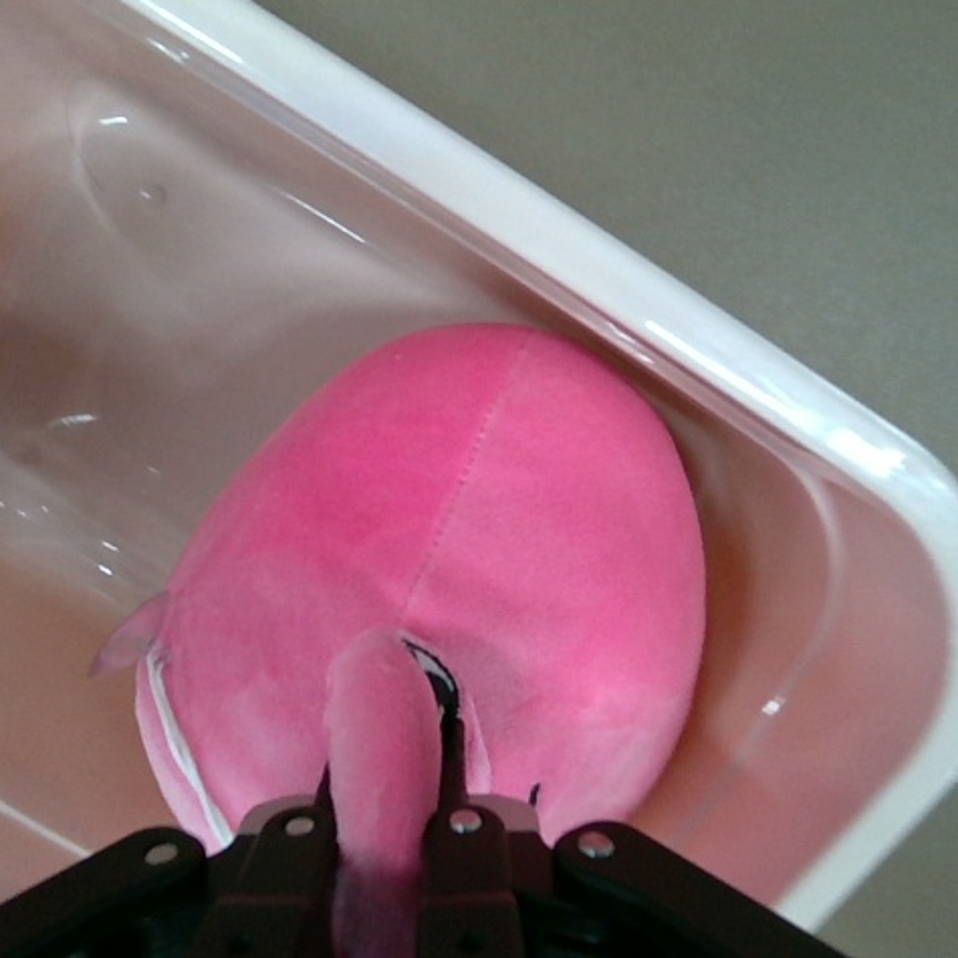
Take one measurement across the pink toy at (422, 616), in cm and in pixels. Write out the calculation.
Physical size ≈ 13.0 cm
Edge pixels: (238, 475), (646, 788)
Apparent size = √((646 − 238)² + (788 − 475)²) = 514 px
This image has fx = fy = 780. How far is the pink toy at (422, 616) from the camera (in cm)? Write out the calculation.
Distance from the camera = focal length × physical size / apparent size = 780 × 13.0 / 514 = 19.7 cm
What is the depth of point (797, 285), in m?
0.28
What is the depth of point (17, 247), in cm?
28.7
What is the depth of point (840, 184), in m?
0.27
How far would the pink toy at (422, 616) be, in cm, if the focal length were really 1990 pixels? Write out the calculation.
Distance from the camera = focal length × physical size / apparent size = 1990 × 13.0 / 514 = 50.3 cm
